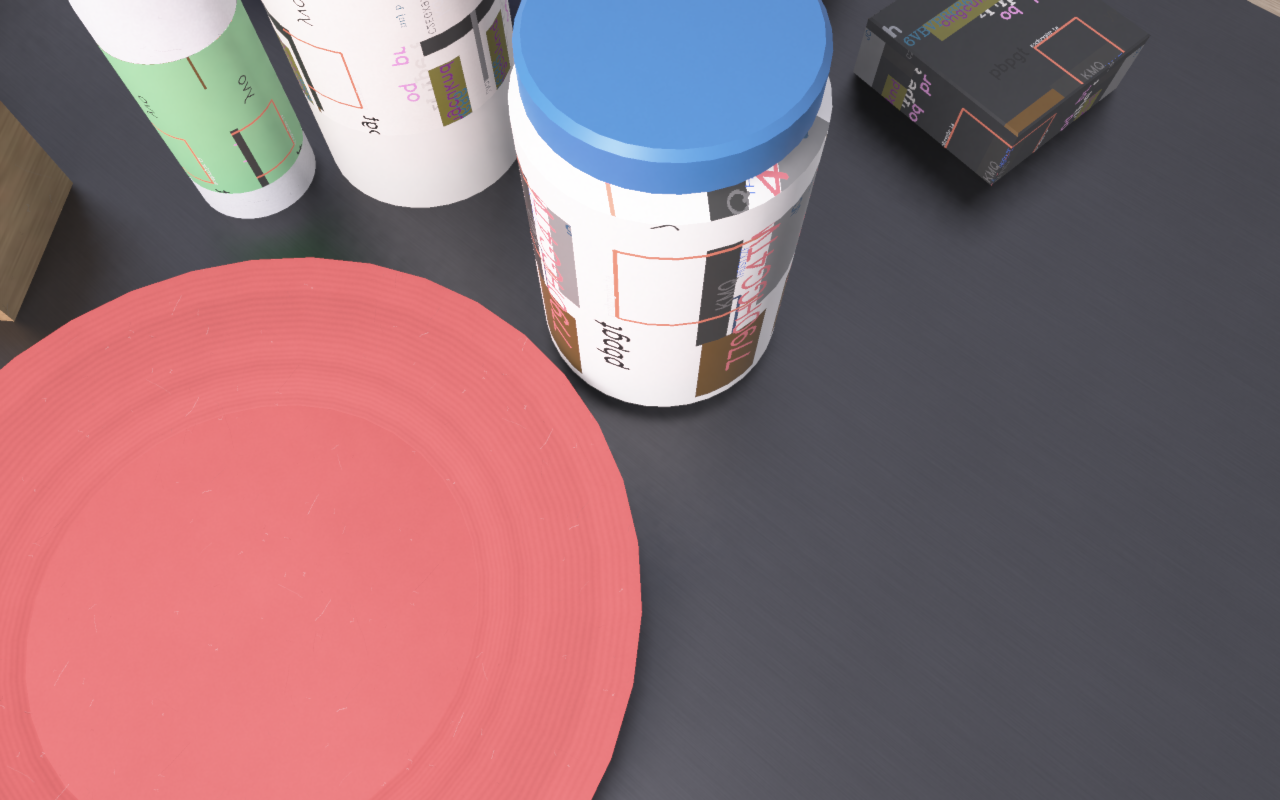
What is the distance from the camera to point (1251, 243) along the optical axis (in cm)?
34.1

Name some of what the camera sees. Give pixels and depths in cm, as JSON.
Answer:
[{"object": "box", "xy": [996, 70], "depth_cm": 33.7}]

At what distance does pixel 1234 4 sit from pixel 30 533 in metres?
0.49

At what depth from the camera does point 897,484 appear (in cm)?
30.1

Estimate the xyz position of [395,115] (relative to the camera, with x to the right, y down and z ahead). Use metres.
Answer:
(-0.079, -0.092, 0.301)

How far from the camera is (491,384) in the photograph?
0.30 m

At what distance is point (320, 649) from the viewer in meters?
0.28

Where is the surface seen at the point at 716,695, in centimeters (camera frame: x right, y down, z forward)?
(2.3, 8.7, 27.4)

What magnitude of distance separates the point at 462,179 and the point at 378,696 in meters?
0.18

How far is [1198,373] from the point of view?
318mm

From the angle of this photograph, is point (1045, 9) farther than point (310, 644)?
Yes

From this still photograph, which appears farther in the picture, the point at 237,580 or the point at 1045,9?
the point at 1045,9

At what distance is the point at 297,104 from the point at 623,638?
248 millimetres

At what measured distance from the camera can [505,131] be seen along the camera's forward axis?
13.30 inches

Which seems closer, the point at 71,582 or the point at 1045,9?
the point at 71,582

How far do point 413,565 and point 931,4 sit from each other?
27.7 centimetres

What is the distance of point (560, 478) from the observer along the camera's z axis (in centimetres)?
28.8

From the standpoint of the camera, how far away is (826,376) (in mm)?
318
